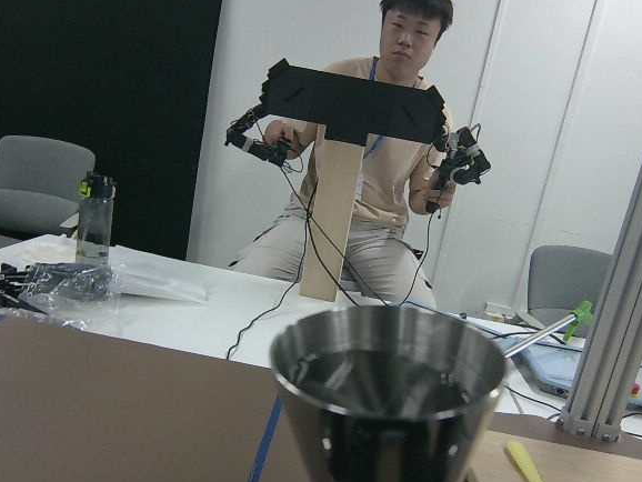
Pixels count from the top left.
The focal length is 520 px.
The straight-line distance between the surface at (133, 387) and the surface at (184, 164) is 2.0 m.
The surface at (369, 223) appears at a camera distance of 1.7 m.
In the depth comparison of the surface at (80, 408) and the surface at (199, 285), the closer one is the surface at (80, 408).
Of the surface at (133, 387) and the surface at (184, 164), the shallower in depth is the surface at (133, 387).
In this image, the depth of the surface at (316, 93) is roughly 1.2 m.
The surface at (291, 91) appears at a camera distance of 1.2 m.
